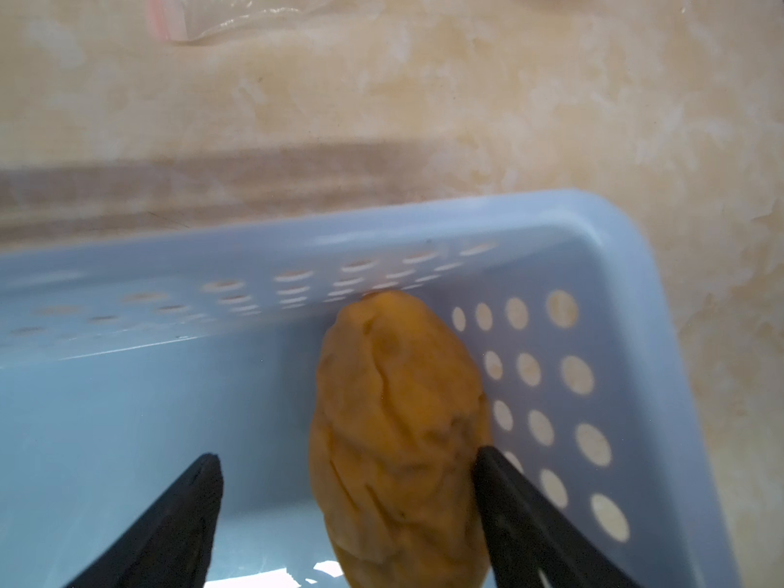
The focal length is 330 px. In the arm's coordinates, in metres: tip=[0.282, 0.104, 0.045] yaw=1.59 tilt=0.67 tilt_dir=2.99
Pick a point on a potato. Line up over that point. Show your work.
Potato: at (399, 417)
Going straight down, the gripper lands at: (349, 471)
Offset right in the image ≈ 0.010 m
Offset up in the image ≈ 0.016 m
Image right, in the arm's axes = (cos(yaw), sin(yaw)) = (cos(1.59), sin(1.59)) = (-0.019, 1.000)
Image up, in the arm's axes = (-sin(yaw), cos(yaw)) = (-1.000, -0.019)
Move = offset right * image right + offset up * image up = 0.010 * (-0.019, 1.000) + 0.016 * (-1.000, -0.019) = (-0.016, 0.010) m
New position = tip + move = (0.282, 0.104) + (-0.016, 0.010) = (0.266, 0.114) m
Length of the move = sqrt((-0.016)^2 + 0.010^2) = 0.019 m
Lined up to begin with (within 0.02 m)? 0.019 < 0.02, so yes
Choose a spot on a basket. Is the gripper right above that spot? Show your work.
Basket: at (600, 219)
Going straight down, the gripper lands at: (349, 471)
Offset right in the image ≈ 0.047 m
Offset up in the image ≈ 0.057 m
Image right, in the arm's axes = (cos(yaw), sin(yaw)) = (cos(1.59), sin(1.59)) = (-0.019, 1.000)
Image up, in the arm's axes = (-sin(yaw), cos(yaw)) = (-1.000, -0.019)
Move = offset right * image right + offset up * image up = 0.047 * (-0.019, 1.000) + 0.057 * (-1.000, -0.019) = (-0.058, 0.046) m
New position = tip + move = (0.282, 0.104) + (-0.058, 0.046) = (0.224, 0.150) m
Length of the move = sqrt((-0.058)^2 + 0.046^2) = 0.074 m
Lined up (within 0.02 m)? 0.074 >= 0.02, so no
